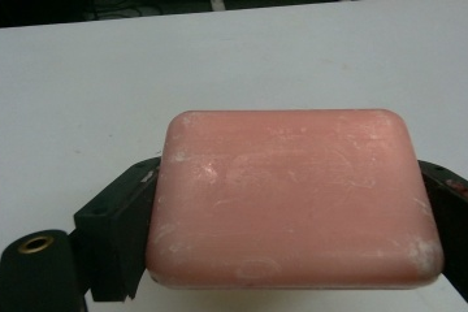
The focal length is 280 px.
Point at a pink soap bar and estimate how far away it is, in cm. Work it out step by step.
Pixel: (291, 209)
Edges: (295, 111), (295, 287)
Size in the image = 287 - 111 = 176 px
Physical size ~ 4.9 cm
Distance from the camera = focal length * physical size / size in the image = 280 * 4.9 / 176 = 7.8 cm
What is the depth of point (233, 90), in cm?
26.5
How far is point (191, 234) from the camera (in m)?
0.070
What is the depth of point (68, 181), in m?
0.203
